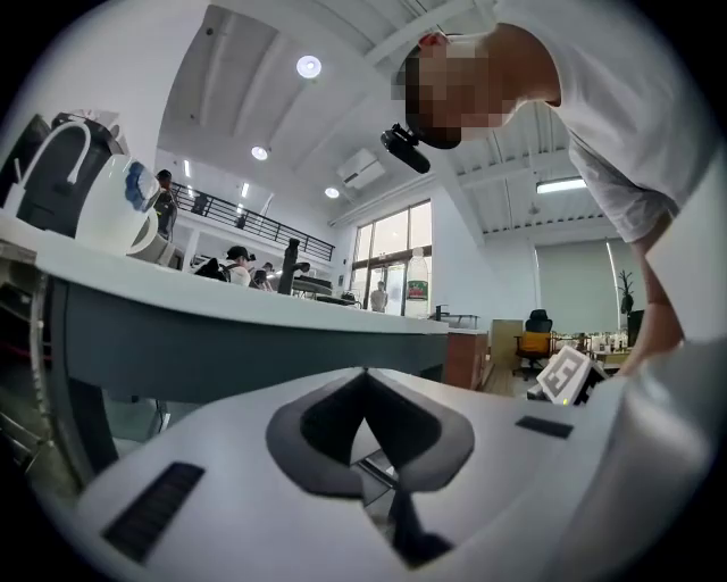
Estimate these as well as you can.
Say whether the spot at pixel (426,185) is located less than 8.3 m from the camera that shot this. (yes/no)
Yes.
Find which of the spot at pixel (454,185) and the spot at pixel (394,218) lies farther from the camera.
The spot at pixel (394,218).
The spot at pixel (291,158) is less than 2 m from camera, true? (yes/no)
No.
Depth estimate for the spot at pixel (328,319), please.
Roughly 0.19 m.
In this picture, how far from the camera is the spot at pixel (483,273)?
Roughly 3.31 m.
